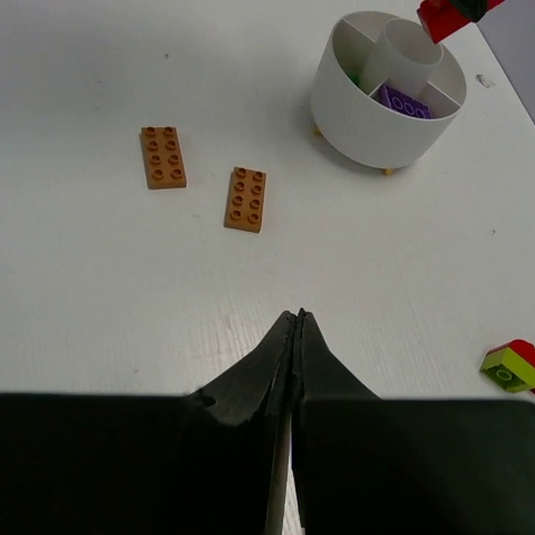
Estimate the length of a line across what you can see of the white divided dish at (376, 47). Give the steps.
True span ≈ 13.8 cm
Edge pixels: (327, 45), (437, 137)
Apparent span = √((437 − 327)² + (137 − 45)²) = 143 px
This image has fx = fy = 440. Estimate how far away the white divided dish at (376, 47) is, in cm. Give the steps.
Distance = focal length × true span ÷ apparent span = 440 × 13.8 ÷ 143 = 42.5 cm
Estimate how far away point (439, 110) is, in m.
0.437
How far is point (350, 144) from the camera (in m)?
0.442
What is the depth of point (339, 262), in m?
0.419
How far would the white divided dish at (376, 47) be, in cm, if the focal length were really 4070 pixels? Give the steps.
Distance = focal length × true span ÷ apparent span = 4070 × 13.8 ÷ 143 = 392.8 cm
